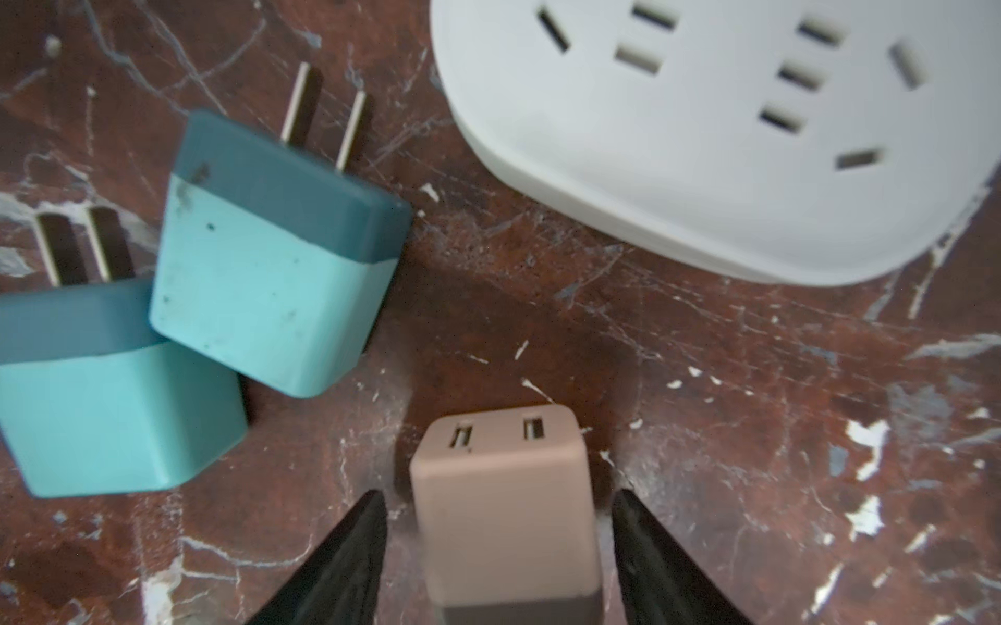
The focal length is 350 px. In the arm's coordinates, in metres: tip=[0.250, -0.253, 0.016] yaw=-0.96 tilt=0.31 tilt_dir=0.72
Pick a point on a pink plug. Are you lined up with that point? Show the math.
Pink plug: pixel (503, 508)
Going straight down, the gripper lands at: (496, 513)
Error right in the image ≈ 0.003 m
Error up in the image ≈ 0.014 m
Image right, in the arm's axes = (cos(yaw), sin(yaw)) = (cos(-0.96), sin(-0.96)) = (0.574, -0.819)
Image up, in the arm's axes = (-sin(yaw), cos(yaw)) = (0.819, 0.574)
Move = error right × image right + error up × image up = 0.003 × (0.574, -0.819) + 0.014 × (0.819, 0.574) = (0.013, 0.006) m
New position = tip + move = (0.250, -0.253) + (0.013, 0.006) = (0.263, -0.247) m
Distance to move = √(0.013² + 0.006²) = 0.014 m
Lined up (within 0.02 m)? 0.014 < 0.02, so yes
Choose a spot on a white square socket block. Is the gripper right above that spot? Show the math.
White square socket block: pixel (704, 162)
Going straight down, the gripper lands at: (496, 513)
Error right in the image ≈ 0.037 m
Error up in the image ≈ 0.079 m
Image right, in the arm's axes = (cos(yaw), sin(yaw)) = (cos(-0.96), sin(-0.96)) = (0.574, -0.819)
Image up, in the arm's axes = (-sin(yaw), cos(yaw)) = (0.819, 0.574)
Move = error right × image right + error up × image up = 0.037 × (0.574, -0.819) + 0.079 × (0.819, 0.574) = (0.086, 0.015) m
New position = tip + move = (0.250, -0.253) + (0.086, 0.015) = (0.336, -0.238) m
Distance to move = √(0.086² + 0.015²) = 0.087 m
Lined up (within 0.02 m)? 0.087 ≥ 0.02, so no
